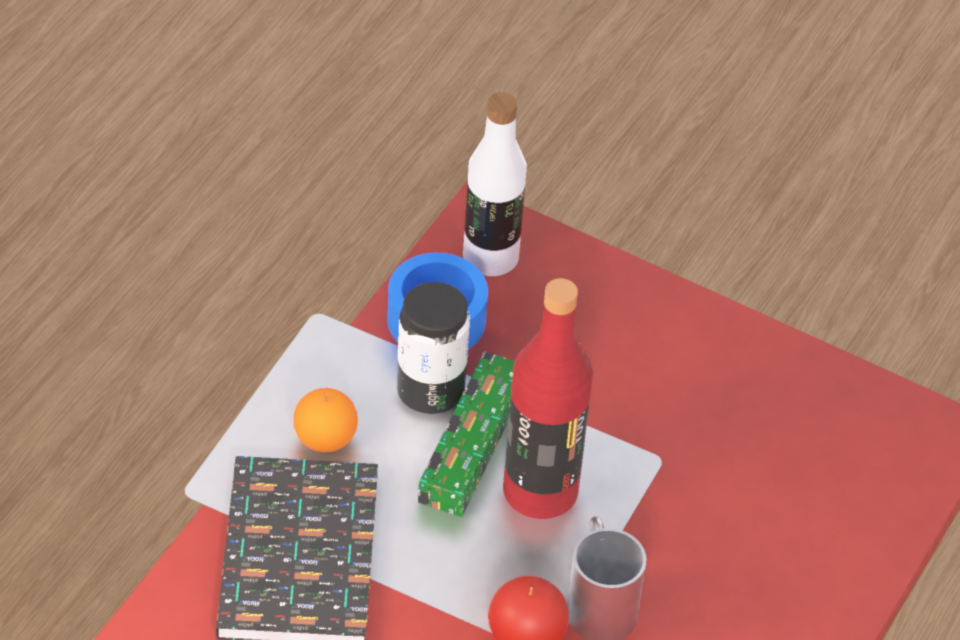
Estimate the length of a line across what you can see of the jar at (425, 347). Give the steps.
Real span ≈ 6.9 cm
Edges: (398, 346), (467, 349)
Span in pixels = √((467 − 398)² + (349 − 346)²) = 69 px
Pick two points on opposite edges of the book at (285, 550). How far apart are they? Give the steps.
Real span ≈ 14.3 cm
Edges: (225, 546), (371, 556)
Span in pixels = √((371 − 225)² + (556 − 546)²) = 146 px
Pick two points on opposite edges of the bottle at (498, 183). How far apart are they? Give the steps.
Real span ≈ 5.8 cm
Edges: (468, 181), (524, 186)
Span in pixels = √((524 − 468)² + (186 − 181)²) = 56 px
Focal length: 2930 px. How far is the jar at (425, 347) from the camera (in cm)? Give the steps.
Distance from the camera = focal length × real span / span in pixels = 2930 × 6.9 / 69 = 293.0 cm
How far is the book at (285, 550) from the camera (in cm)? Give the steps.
Distance from the camera = focal length × real span / span in pixels = 2930 × 14.3 / 146 = 287.0 cm
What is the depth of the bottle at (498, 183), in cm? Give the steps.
Distance from the camera = focal length × real span / span in pixels = 2930 × 5.8 / 56 = 303.5 cm
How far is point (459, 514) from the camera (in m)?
2.90
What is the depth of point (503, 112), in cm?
294.6
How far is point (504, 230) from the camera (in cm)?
305.9
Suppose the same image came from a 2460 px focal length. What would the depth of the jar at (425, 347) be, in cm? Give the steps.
Distance from the camera = focal length × real span / span in pixels = 2460 × 6.9 / 69 = 246.0 cm
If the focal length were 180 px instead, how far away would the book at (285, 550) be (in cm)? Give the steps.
Distance from the camera = focal length × real span / span in pixels = 180 × 14.3 / 146 = 17.6 cm
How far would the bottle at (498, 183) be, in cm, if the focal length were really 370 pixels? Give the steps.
Distance from the camera = focal length × real span / span in pixels = 370 × 5.8 / 56 = 38.3 cm
